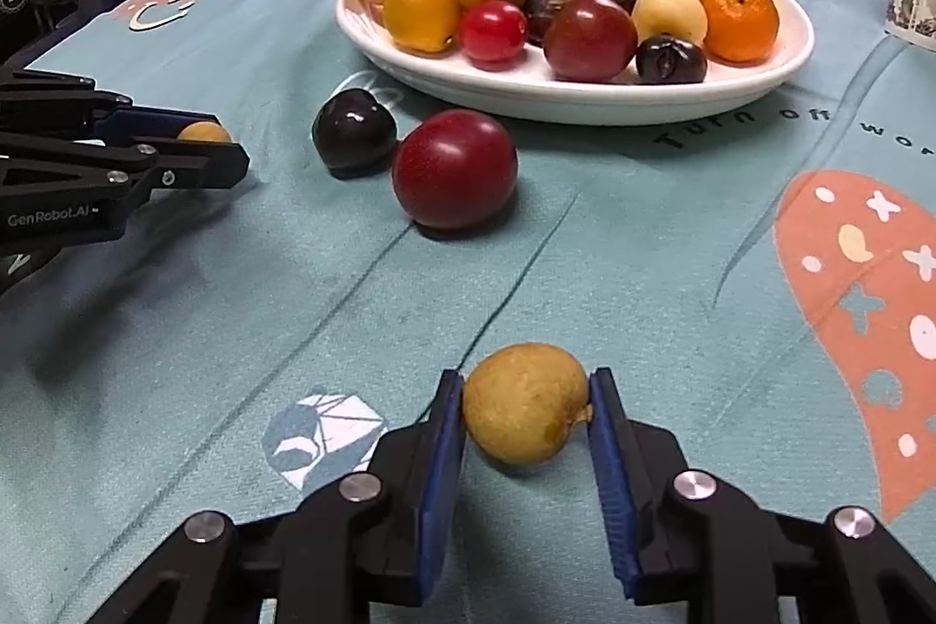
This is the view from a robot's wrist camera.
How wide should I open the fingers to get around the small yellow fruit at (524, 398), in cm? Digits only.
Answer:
2.8
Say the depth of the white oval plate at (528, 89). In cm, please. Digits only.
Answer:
17.6
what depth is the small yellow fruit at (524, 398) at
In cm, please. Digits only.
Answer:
10.5
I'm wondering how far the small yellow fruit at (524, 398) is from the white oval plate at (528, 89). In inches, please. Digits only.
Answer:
4.4
